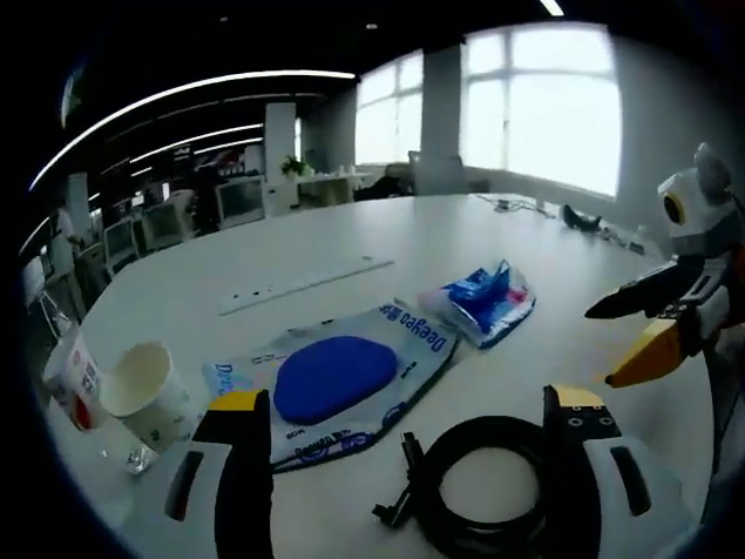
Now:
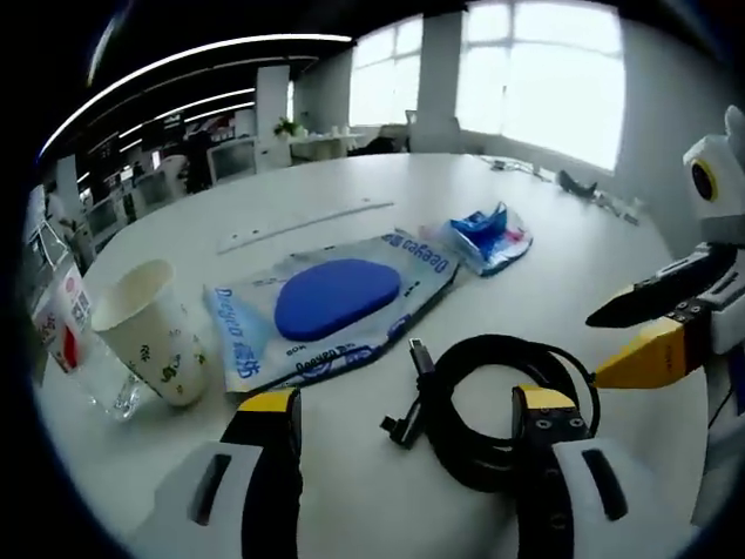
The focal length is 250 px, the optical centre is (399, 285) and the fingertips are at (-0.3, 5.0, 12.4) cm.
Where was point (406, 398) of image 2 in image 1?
[398, 484]
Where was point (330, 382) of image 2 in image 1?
[327, 465]
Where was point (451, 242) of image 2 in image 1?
[449, 315]
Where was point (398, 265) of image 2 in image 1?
[395, 343]
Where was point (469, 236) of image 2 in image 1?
[468, 307]
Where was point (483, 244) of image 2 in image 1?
[484, 312]
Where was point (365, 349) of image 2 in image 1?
[361, 435]
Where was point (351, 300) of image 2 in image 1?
[347, 383]
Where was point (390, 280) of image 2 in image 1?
[386, 361]
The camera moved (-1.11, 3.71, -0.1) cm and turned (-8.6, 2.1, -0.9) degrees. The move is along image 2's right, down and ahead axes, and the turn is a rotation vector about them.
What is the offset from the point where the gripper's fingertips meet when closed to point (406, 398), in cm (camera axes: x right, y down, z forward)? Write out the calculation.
In image 1: (398, 484)
Lens distortion: too large to triangulate
Estimated depth ~ 13.8 cm
Right of the camera ~ 0.4 cm
Down from the camera ~ 6.7 cm
Offset = (right, down, depth) - fingertips = (0.4, 6.7, 13.8) - (-0.3, 5.0, 12.4) = (0.7, 1.7, 1.4) cm
Between the fingers? maybe
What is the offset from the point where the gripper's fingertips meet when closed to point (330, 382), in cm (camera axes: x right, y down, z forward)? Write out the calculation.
In image 1: (327, 465)
Lens distortion: too large to triangulate
Estimated depth ~ 14.3 cm
Right of the camera ~ -4.3 cm
Down from the camera ~ 6.0 cm
Offset = (right, down, depth) - fingertips = (-4.3, 6.0, 14.3) - (-0.3, 5.0, 12.4) = (-4.0, 1.0, 1.9) cm
Between the fingers? no
